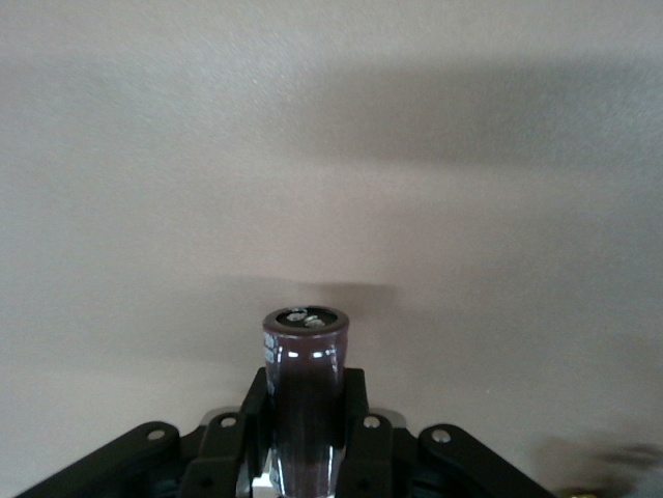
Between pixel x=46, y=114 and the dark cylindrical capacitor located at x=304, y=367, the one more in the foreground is the dark cylindrical capacitor located at x=304, y=367.
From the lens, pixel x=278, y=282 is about 17 cm away.
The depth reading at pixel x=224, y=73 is 15 cm.
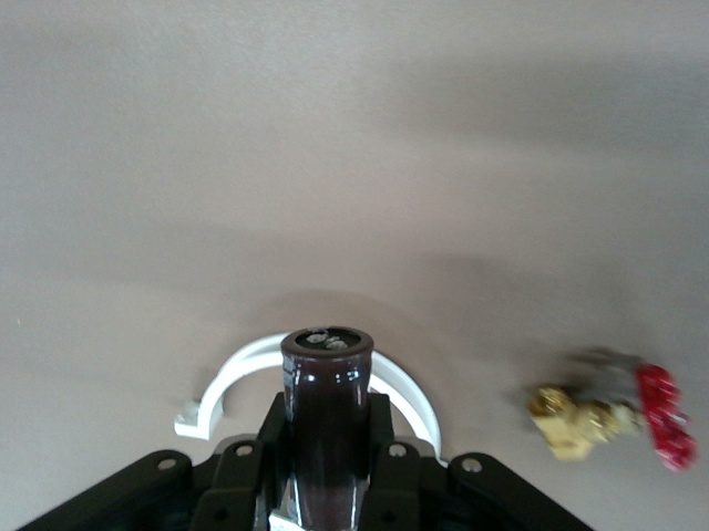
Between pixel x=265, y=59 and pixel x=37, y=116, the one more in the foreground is pixel x=265, y=59.
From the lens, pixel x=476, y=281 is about 24 cm away.
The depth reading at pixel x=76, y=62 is 23 cm.
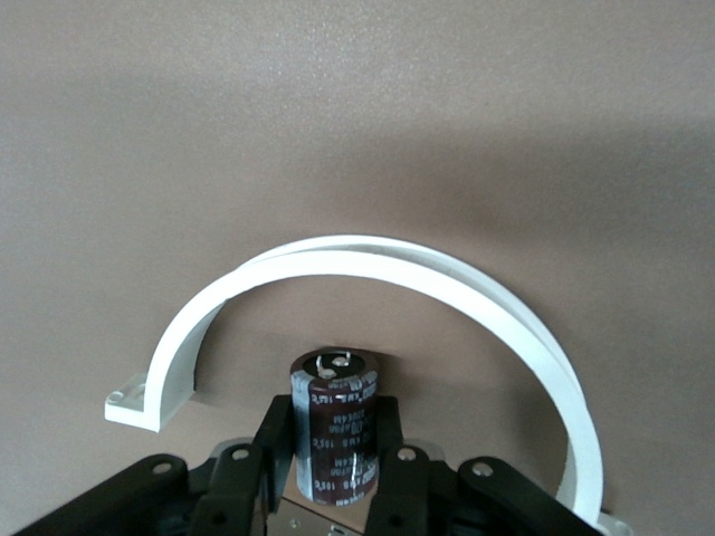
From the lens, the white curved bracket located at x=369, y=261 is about 12 cm away.
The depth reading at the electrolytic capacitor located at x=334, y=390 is 14 cm.
